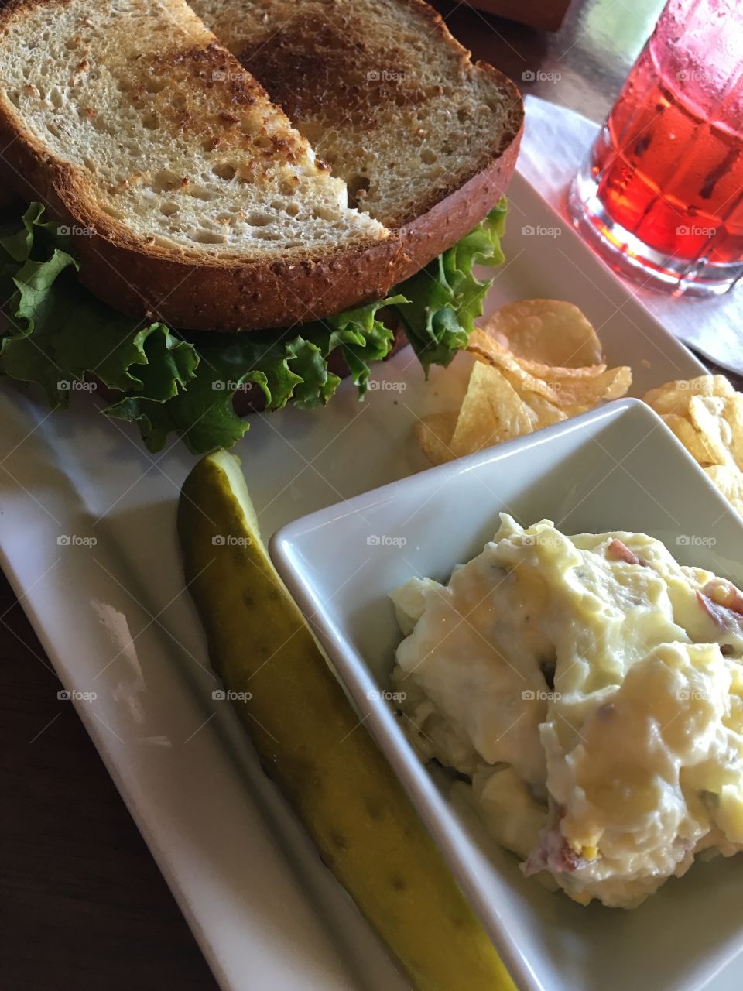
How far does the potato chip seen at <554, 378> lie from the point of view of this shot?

The camera is 37 centimeters from the potato chip seen at <554, 378>.

